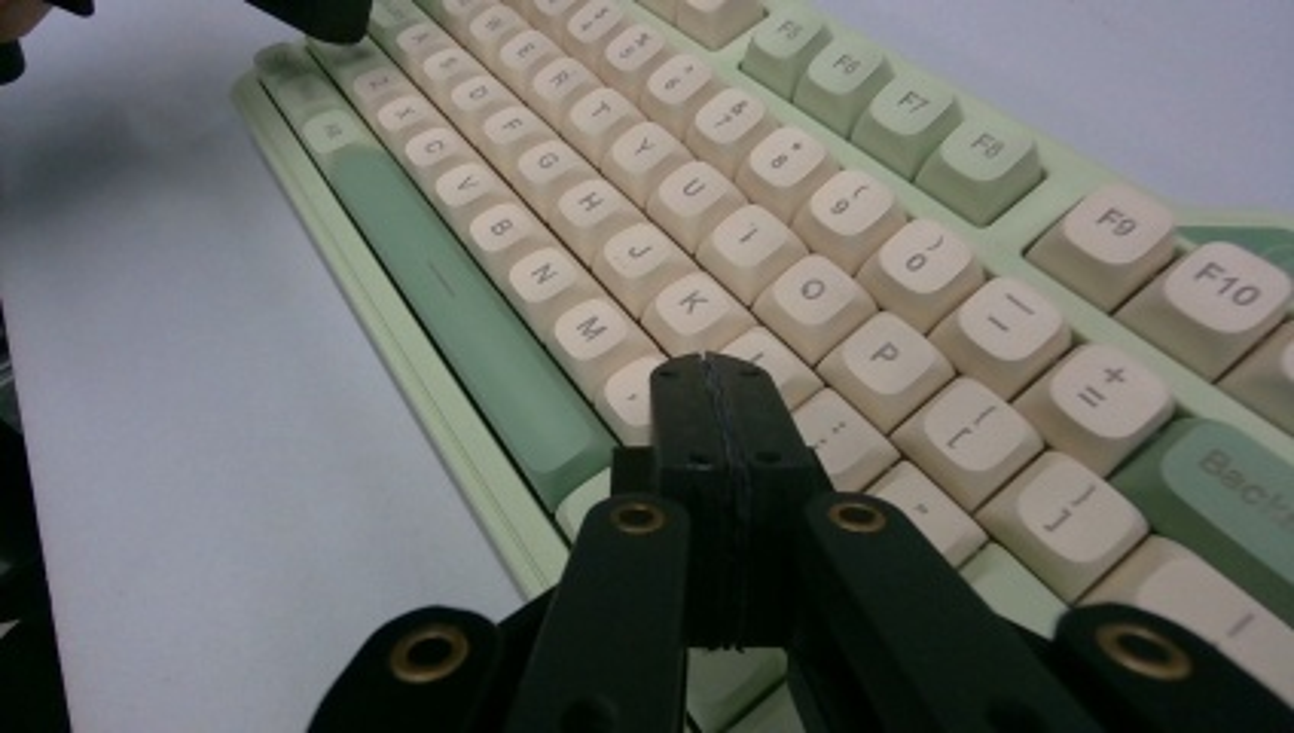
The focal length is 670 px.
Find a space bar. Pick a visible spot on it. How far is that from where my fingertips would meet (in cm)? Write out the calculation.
Where the fingertips would meet: pixel (698, 404), depth ≈ 11.2 cm
Space bar: pixel (550, 432), depth ≈ 12.6 cm
Forward = object depth - fingertip depth = 12.6 - 11.2 = 1.4 cm
Right of the fingertips ≈ -2.7 cm
Down from the fingertips ≈ 0.6 cm
Distance = √(forward² + right² + down²) = √(1.4² + (-2.7)² + 0.6²) = 3.1 cm
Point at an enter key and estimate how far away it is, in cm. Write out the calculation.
Pixel: (1207, 481)
Opposite edges: (1200, 554), (1271, 452)
Span in the image = √((1271 - 1200)² + (554 - 452)²) = 124 px
Actual span ≈ 1.8 cm
Distance from the camera = focal length · actual span / span in the image = 670 · 1.8 / 124 = 9.7 cm
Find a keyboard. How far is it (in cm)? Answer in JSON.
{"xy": [611, 184], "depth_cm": 16.1}
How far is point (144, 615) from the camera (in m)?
0.150
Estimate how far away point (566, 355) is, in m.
0.134
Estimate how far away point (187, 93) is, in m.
0.260
